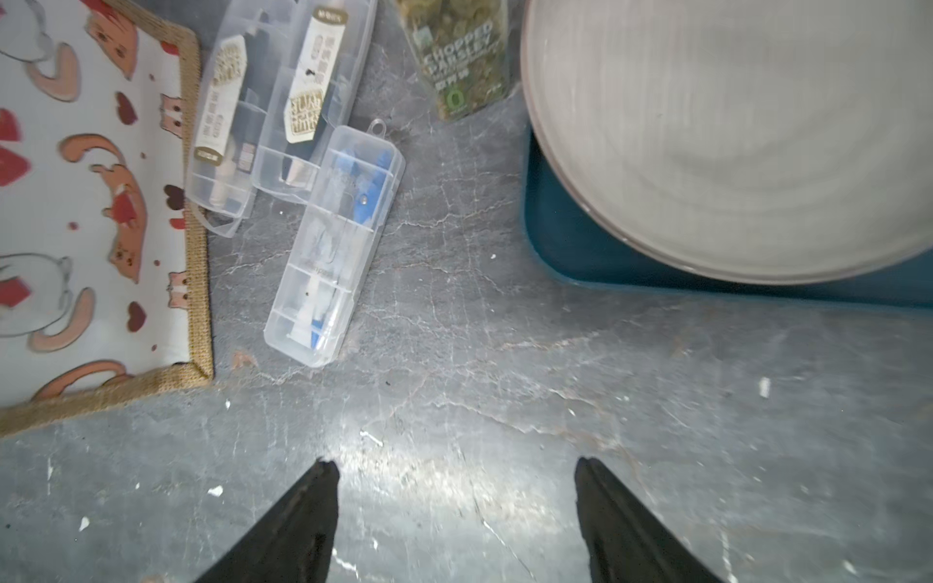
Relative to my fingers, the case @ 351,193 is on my left.
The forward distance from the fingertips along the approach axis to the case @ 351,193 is 122 millimeters.
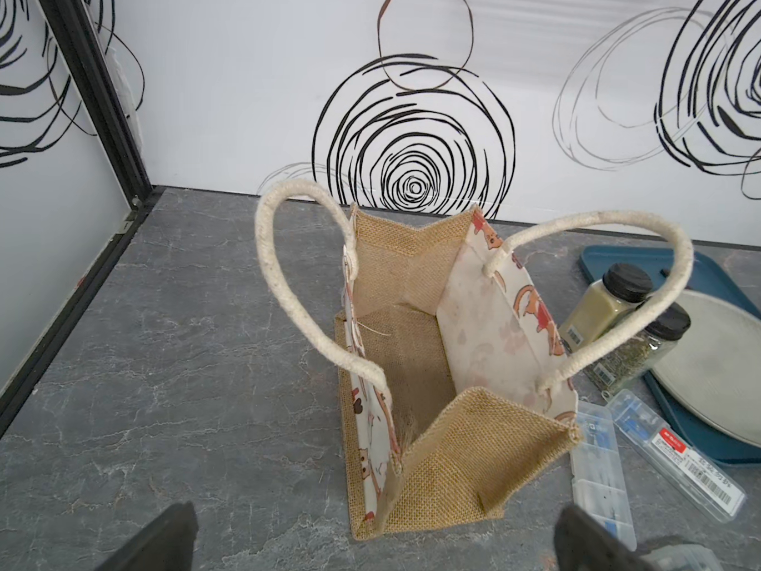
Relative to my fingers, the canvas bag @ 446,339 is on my right.
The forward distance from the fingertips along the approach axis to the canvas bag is 283 millimeters.
